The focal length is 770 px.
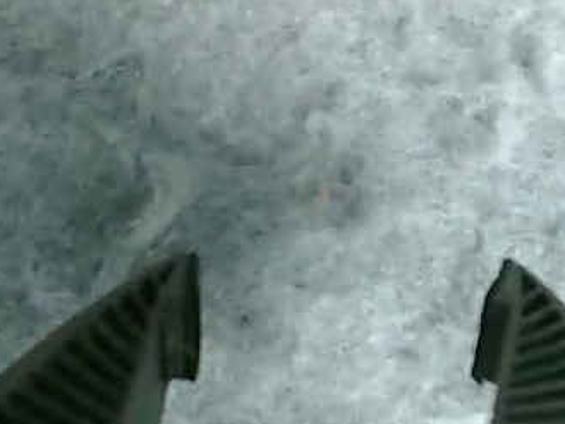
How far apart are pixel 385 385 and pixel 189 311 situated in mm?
57

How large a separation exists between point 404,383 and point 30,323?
7.7 cm

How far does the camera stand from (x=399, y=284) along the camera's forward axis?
0.166 metres

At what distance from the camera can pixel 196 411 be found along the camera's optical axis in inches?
6.26

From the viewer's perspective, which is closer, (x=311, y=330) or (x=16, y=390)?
(x=16, y=390)

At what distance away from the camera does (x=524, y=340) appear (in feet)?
0.361

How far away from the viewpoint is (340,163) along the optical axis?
0.554 feet

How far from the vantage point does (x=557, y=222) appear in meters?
0.172

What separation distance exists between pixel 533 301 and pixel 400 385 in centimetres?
5.2

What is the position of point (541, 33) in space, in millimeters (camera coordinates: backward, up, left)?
(-179, 41, -60)

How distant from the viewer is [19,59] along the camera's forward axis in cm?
16.6

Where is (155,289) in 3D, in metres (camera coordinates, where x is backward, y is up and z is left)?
(-0.119, -0.012, 0.019)

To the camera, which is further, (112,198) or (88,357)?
(112,198)

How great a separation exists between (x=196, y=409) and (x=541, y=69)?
4.20 inches

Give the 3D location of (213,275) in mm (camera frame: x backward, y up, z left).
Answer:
(-163, -13, 14)

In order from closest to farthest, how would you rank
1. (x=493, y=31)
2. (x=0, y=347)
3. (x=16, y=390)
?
(x=16, y=390) → (x=0, y=347) → (x=493, y=31)

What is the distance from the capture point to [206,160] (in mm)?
166

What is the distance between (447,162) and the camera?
172 mm

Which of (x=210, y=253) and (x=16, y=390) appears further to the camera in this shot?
(x=210, y=253)

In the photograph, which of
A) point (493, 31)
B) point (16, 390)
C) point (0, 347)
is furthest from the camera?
point (493, 31)

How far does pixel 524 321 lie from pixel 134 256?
3.19 inches

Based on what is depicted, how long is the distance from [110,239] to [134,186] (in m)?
0.012

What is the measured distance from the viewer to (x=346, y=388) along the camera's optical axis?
6.38 inches
